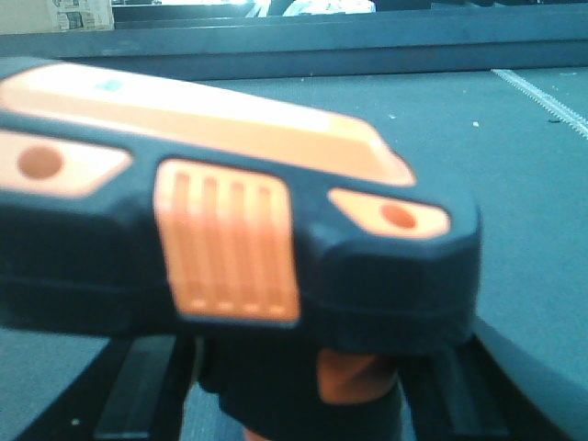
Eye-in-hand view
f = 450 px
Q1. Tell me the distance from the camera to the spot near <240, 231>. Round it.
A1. about 0.06m

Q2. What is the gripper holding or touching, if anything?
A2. A black and orange device

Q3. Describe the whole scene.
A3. A bulky device in two contrasting colours fills much of the view, close to the camera and a little blurry, with dark gripper parts at the bottom edge. Behind it is a flat, dull blue-green surface with a pale ridged strip at the right. A dark raised ledge runs across the back, with a few partly visible items beyond it.

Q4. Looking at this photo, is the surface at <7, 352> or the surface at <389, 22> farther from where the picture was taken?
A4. the surface at <389, 22>

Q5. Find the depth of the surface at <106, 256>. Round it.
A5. about 0.06m

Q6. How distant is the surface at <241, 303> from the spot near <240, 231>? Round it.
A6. about 0.01m

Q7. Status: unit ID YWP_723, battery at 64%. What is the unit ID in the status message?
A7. The unit ID is YWP_723.

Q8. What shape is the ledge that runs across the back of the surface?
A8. Long, straight and narrow

